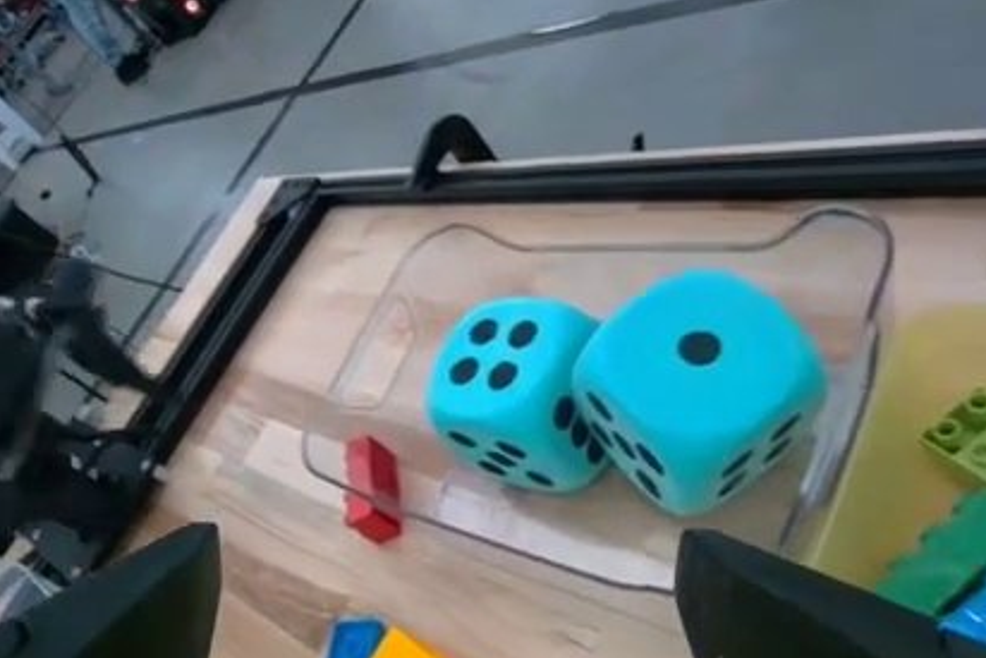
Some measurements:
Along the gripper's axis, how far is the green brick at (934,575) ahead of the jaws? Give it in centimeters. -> 15
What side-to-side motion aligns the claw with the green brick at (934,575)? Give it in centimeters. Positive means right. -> 19
